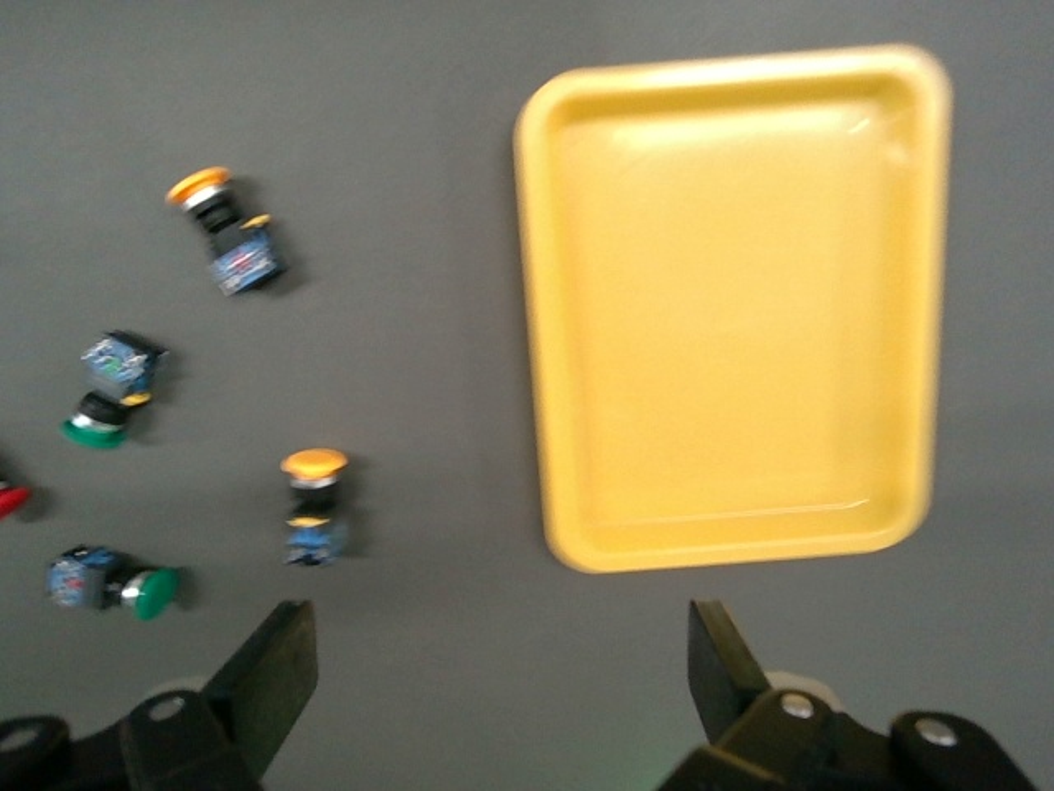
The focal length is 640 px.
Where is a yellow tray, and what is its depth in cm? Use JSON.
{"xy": [743, 312], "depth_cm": 44.4}
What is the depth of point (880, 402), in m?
0.46
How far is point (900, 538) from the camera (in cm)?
45.4
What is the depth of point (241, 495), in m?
0.48
